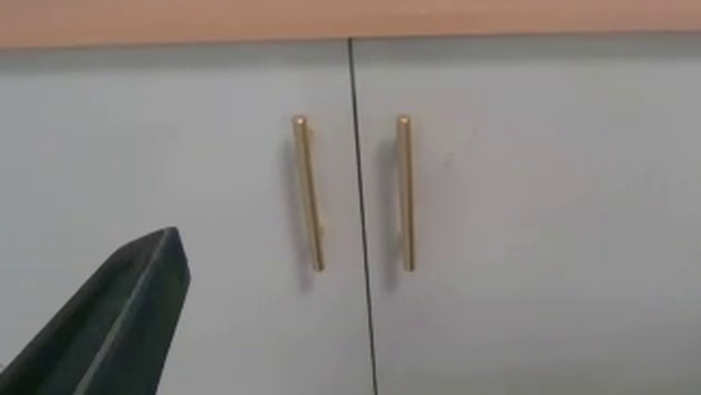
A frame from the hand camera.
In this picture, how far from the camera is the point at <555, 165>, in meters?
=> The point at <555, 165> sits about 0.592 m away.
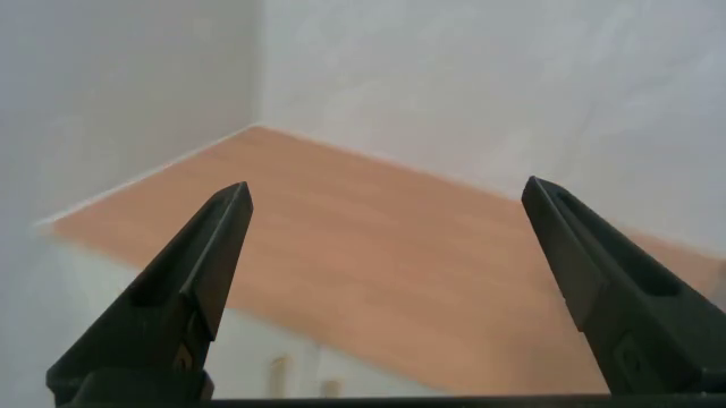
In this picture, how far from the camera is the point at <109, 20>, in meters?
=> The point at <109, 20> sits about 0.558 m away.
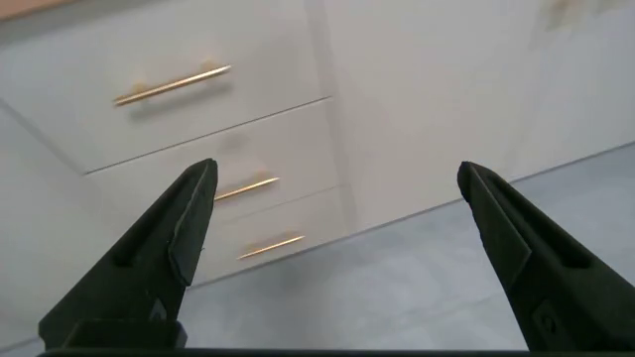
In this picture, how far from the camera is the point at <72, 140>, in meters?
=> The point at <72, 140> sits about 0.473 m away.
